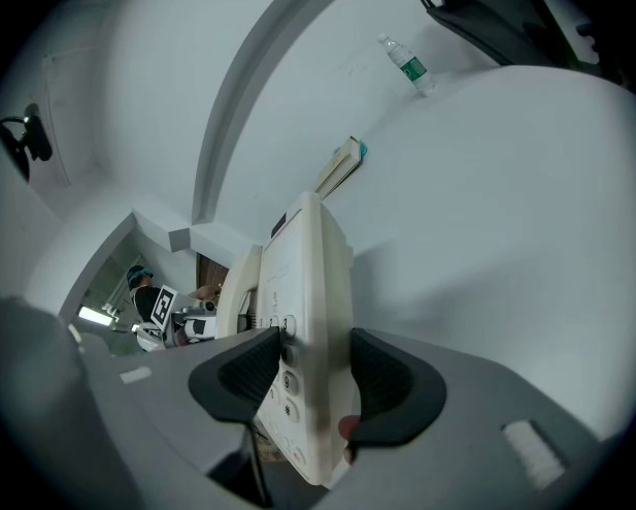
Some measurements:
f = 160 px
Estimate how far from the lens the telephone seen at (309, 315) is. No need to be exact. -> 0.09 m
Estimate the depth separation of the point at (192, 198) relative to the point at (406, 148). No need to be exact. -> 0.74 m
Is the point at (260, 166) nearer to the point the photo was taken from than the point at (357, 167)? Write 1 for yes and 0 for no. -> 0
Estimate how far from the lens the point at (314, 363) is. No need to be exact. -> 0.08 m
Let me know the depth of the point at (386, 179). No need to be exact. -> 0.30 m
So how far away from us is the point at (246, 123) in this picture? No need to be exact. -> 0.72 m
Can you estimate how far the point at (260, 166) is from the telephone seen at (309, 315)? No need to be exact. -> 1.11 m
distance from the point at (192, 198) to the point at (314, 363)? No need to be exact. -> 1.49 m
